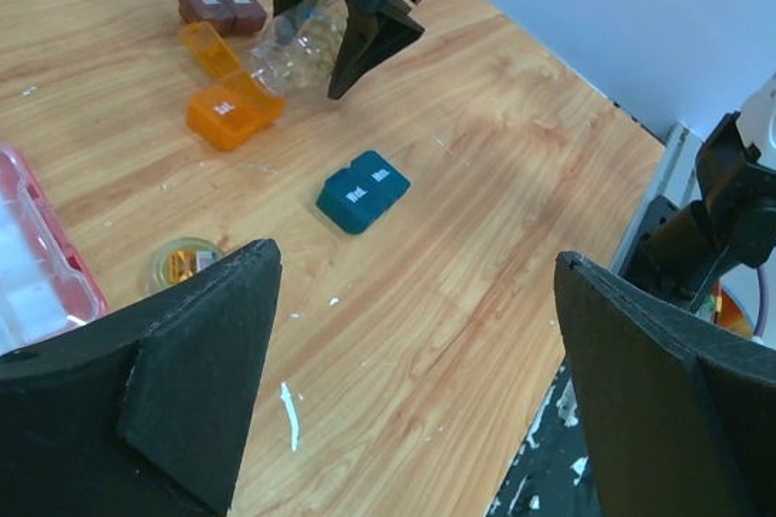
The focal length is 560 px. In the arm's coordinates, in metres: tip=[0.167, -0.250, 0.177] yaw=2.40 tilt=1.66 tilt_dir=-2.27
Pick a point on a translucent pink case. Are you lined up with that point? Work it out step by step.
Translucent pink case: at (24, 289)
Going straight down, the gripper lands at: (259, 458)
Offset right in the image ~ -0.123 m
Offset up in the image ~ 0.050 m
Image right, in the arm's axes = (cos(yaw), sin(yaw)) = (cos(2.40), sin(2.40)) = (-0.737, 0.675)
Image up, in the arm's axes = (-sin(yaw), cos(yaw)) = (-0.675, -0.737)
Move = offset right * image right + offset up * image up = -0.123 * (-0.737, 0.675) + 0.050 * (-0.675, -0.737) = (0.057, -0.120) m
Goal = tip + move = (0.167, -0.250) + (0.057, -0.120) = (0.224, -0.370) m
Length of the move = sqrt(0.057**2 + (-0.120)**2) = 0.133 m
Lined up (within 0.02 m)? 0.133 >= 0.02, so no
